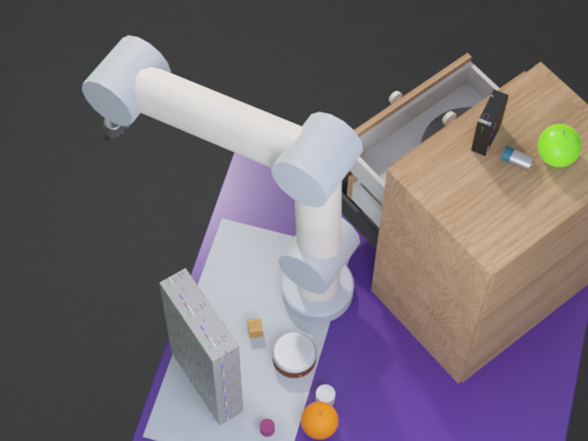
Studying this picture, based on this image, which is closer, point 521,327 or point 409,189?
point 409,189

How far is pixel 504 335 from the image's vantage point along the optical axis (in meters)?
2.487

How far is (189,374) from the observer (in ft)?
8.203

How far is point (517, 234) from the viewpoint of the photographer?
2.180 metres

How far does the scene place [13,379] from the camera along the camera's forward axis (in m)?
3.254

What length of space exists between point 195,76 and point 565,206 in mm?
1712

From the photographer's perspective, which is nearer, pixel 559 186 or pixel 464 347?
pixel 559 186

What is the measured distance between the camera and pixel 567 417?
2502 mm

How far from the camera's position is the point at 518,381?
2537mm

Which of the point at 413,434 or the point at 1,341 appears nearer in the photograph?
the point at 413,434

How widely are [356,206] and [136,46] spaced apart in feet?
1.839

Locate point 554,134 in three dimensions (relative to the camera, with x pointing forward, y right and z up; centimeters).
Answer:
(220.1, 43.1, 14.2)

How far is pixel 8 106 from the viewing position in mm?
3656

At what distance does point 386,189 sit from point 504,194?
20.5 centimetres

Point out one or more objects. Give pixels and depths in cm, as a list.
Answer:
- cube (255, 328): 255.7 cm
- can (294, 355): 252.1 cm

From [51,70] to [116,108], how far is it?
1.467m

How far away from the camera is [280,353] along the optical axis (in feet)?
8.278

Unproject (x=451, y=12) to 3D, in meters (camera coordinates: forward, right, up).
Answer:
(3.832, 0.454, 0.600)
